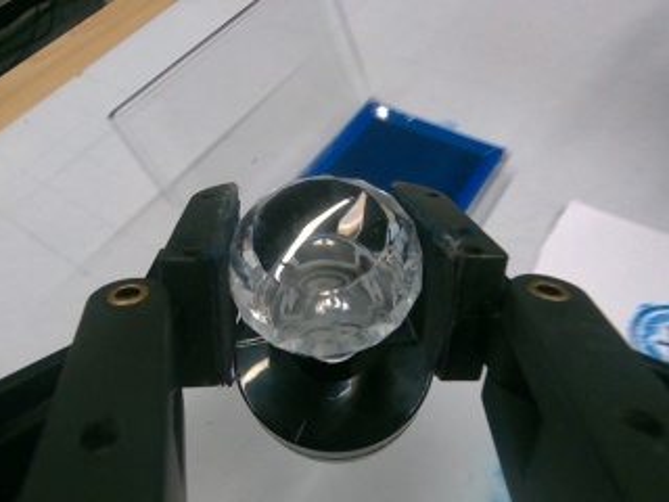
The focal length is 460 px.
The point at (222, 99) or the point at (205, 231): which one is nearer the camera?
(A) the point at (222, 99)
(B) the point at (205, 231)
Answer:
B
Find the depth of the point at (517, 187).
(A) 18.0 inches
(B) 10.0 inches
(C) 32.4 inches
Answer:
B
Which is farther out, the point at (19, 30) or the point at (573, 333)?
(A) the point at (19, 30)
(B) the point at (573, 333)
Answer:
A
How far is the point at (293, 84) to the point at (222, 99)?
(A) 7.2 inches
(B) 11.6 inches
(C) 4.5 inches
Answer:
C
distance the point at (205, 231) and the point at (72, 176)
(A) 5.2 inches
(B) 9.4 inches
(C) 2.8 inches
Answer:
B
